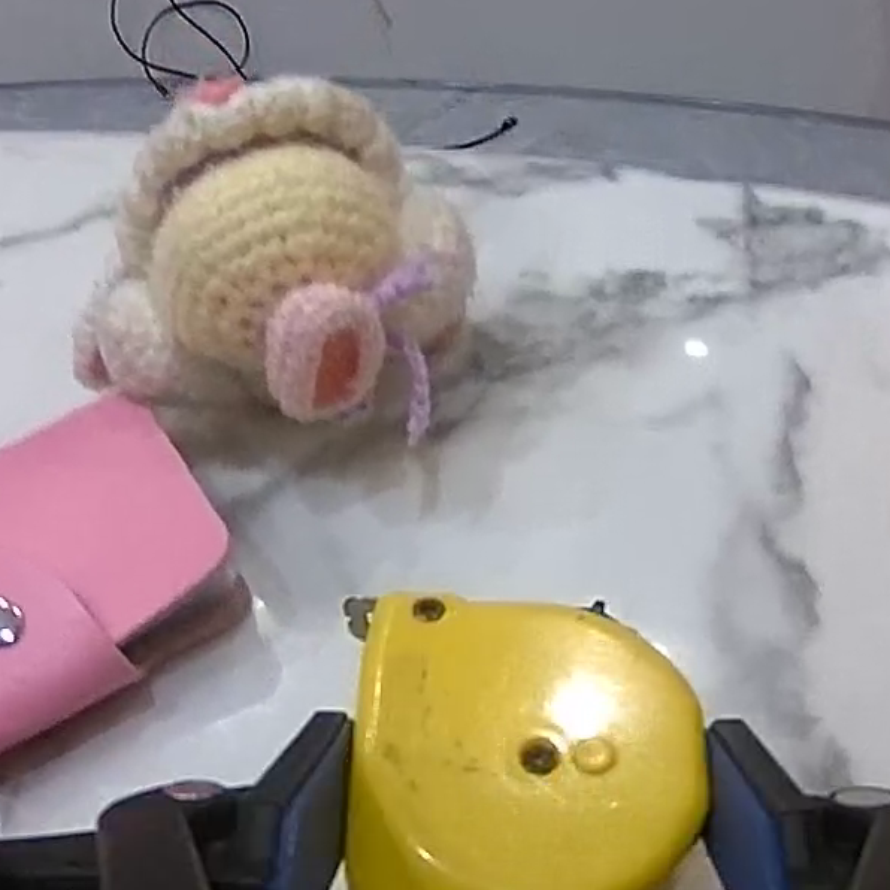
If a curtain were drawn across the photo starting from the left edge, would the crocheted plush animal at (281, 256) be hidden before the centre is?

yes

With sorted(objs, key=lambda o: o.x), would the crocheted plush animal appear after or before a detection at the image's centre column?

before

